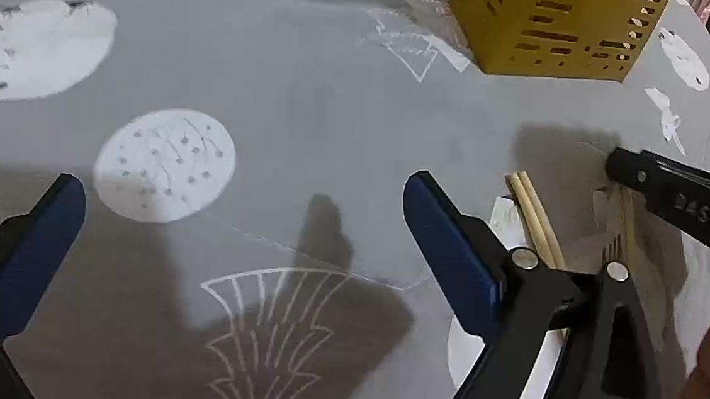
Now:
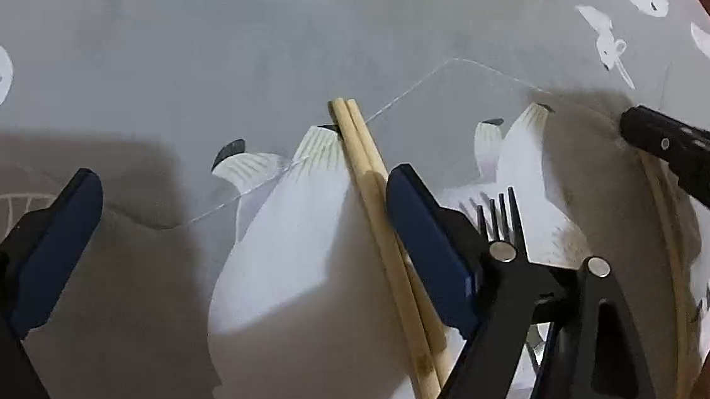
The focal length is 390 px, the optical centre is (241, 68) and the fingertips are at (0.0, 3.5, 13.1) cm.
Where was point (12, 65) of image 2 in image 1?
[232, 140]
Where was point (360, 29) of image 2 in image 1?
[512, 116]
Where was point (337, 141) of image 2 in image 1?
[514, 208]
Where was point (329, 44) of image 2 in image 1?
[495, 129]
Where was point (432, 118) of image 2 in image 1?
[567, 188]
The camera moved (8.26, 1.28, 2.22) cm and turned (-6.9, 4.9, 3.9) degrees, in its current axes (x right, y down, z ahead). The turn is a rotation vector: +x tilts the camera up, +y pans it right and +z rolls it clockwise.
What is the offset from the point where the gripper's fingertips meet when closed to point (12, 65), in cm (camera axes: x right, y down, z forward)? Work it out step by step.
In image 1: (232, 140)
Lens distortion: too large to triangulate
Estimated depth ≈ 14.9 cm
Right of the camera ≈ -10.0 cm
Down from the camera ≈ -0.1 cm
From the fingertips = (right, down, depth) − fingertips = (-10.0, -0.1, 14.9) − (0.0, 3.5, 13.1) = (-10.0, -3.6, 1.8) cm
Would closing now pinch that exact spot? no
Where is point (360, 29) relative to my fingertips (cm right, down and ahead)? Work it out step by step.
In image 1: (512, 116)
Lens distortion: too large to triangulate
Estimated depth ≈ 16.4 cm
Right of the camera ≈ 5.2 cm
Down from the camera ≈ -1.7 cm
From the fingertips = (right, down, depth) − fingertips = (5.2, -1.7, 16.4) − (0.0, 3.5, 13.1) = (5.2, -5.2, 3.3) cm
Would closing now pinch that exact spot? no
